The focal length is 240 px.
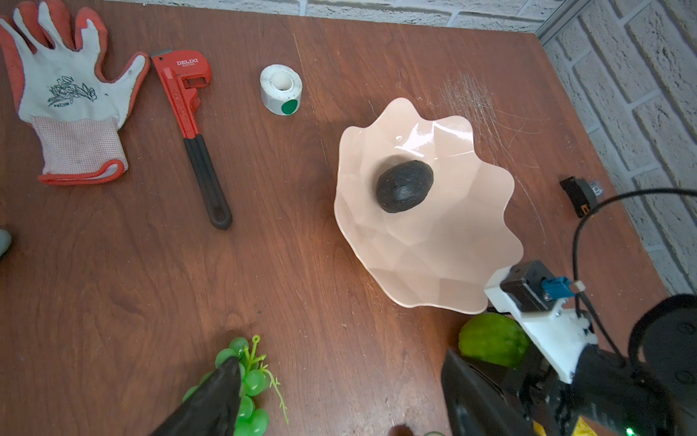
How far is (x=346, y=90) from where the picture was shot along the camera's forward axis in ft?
1.281

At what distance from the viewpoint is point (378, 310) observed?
1.000ft

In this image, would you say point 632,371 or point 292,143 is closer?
point 632,371

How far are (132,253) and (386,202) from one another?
0.939 ft

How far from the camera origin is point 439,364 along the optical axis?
1.004ft

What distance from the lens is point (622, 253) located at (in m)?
0.461

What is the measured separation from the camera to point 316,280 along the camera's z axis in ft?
0.968

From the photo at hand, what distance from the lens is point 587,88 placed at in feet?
1.853

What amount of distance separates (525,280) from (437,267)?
110mm

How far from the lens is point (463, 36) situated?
0.520 meters

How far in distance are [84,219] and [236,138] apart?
0.174 metres

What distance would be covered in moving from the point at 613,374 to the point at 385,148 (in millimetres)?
295

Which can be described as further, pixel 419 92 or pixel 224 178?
pixel 419 92

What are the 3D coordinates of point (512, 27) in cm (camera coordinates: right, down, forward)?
(41.2, -45.1, 59.9)

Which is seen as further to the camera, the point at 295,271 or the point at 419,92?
the point at 419,92

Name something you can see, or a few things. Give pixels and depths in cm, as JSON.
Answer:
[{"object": "red pipe wrench", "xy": [188, 113], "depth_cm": 29.5}, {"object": "red-and-white glove", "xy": [71, 94], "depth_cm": 26.7}, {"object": "white tape roll", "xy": [280, 88], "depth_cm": 33.8}]

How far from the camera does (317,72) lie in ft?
1.264

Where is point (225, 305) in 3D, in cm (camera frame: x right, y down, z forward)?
(-12.7, 8.1, 26.2)
